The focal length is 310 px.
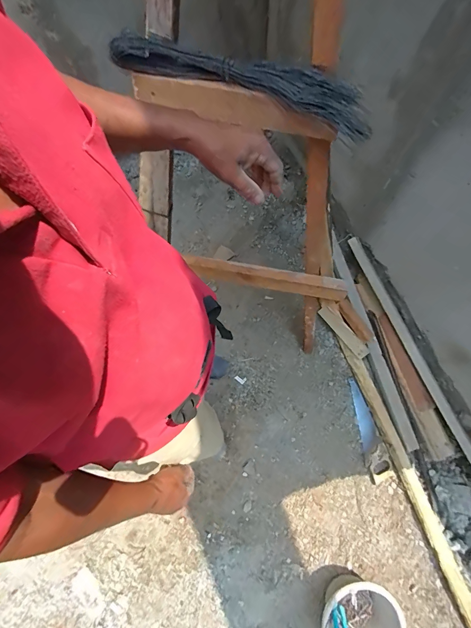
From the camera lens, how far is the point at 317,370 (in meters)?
1.36

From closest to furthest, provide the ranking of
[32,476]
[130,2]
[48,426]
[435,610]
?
[48,426]
[32,476]
[130,2]
[435,610]

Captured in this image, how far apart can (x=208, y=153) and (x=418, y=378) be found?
4.121ft

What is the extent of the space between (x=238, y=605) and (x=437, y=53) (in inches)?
73.10

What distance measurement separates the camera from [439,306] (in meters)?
1.06

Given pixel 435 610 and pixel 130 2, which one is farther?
pixel 435 610

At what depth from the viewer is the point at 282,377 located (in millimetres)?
1350

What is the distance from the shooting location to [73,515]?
1.166 ft

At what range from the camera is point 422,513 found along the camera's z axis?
3.983 feet

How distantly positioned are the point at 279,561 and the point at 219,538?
0.24 metres

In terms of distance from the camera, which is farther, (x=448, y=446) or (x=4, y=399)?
(x=448, y=446)

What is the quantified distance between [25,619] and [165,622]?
0.54 m

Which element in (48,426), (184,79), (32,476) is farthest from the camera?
(184,79)

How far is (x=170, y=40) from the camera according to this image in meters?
0.54

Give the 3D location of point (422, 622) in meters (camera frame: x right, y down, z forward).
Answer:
(0.700, 1.155, 1.177)

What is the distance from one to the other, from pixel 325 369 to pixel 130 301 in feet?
4.02

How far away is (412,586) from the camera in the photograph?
1207 mm

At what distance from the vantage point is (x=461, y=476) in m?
1.31

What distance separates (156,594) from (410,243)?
1589mm

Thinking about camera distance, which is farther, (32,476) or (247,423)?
(247,423)

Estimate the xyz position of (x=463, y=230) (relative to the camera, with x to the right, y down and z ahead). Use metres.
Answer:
(0.632, -0.231, 0.870)

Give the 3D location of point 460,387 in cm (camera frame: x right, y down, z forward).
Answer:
(81.9, 26.7, 114.3)

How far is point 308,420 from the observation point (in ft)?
4.28
